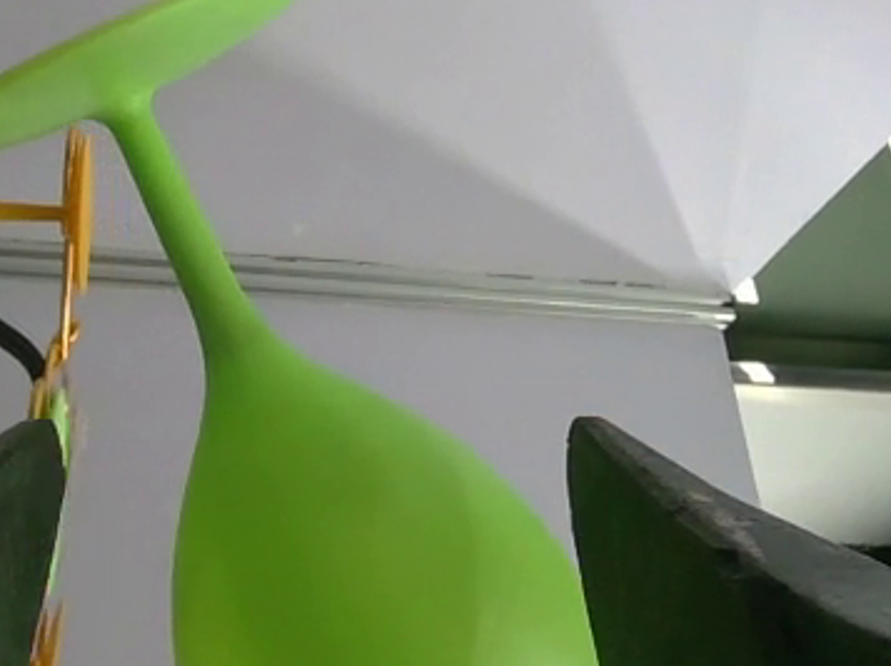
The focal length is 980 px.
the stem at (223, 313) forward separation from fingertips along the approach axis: 3.1 cm
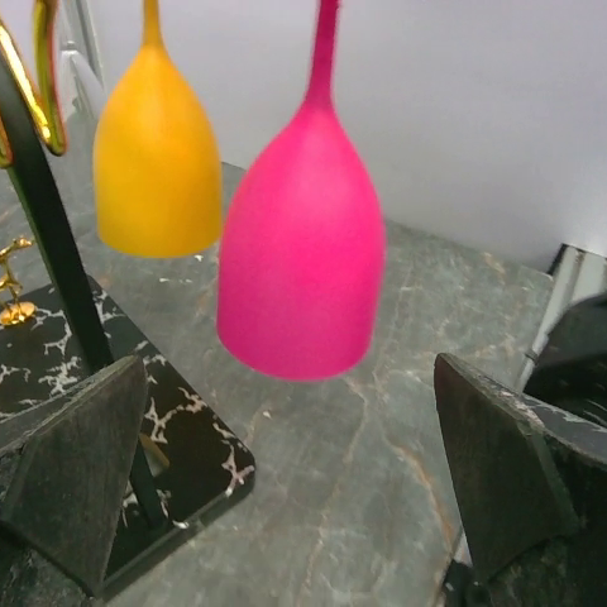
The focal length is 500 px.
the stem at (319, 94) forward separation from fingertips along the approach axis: 9.8 cm
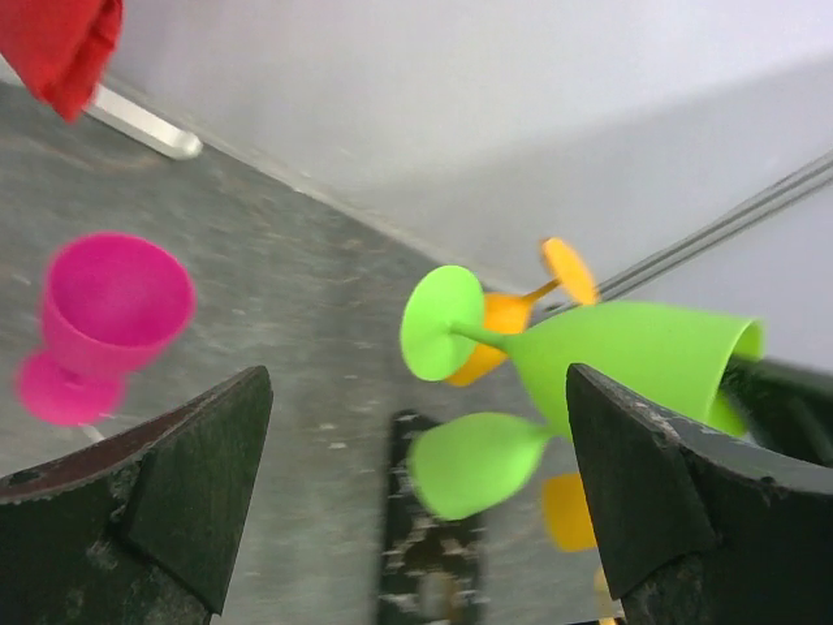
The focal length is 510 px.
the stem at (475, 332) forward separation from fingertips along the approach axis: 10.6 cm
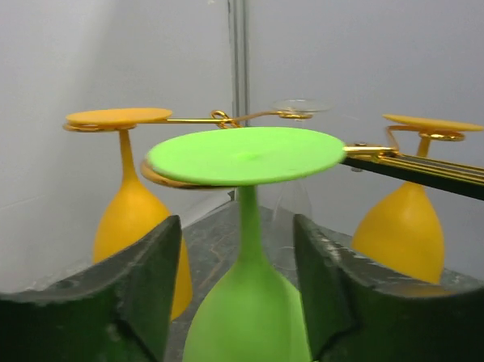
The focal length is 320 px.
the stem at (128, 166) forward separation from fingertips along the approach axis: 8.7 cm
